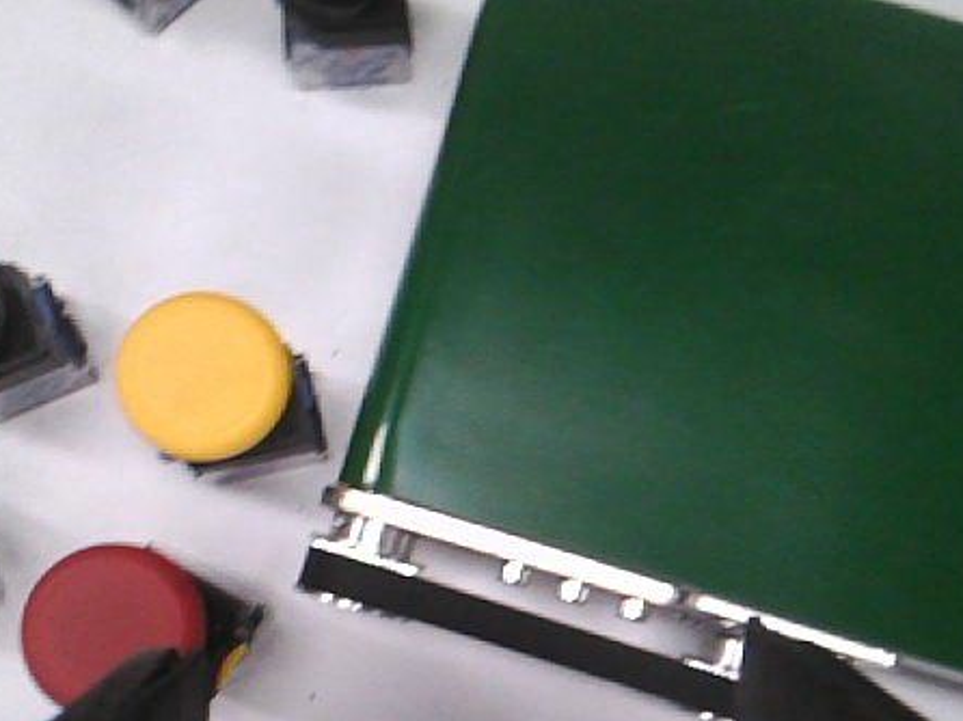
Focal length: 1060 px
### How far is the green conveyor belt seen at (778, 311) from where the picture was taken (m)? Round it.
0.24 metres.

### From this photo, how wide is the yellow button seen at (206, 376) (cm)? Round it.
4 centimetres.

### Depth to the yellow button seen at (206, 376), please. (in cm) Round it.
23 centimetres.

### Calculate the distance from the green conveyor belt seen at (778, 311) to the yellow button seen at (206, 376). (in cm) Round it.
13 centimetres.

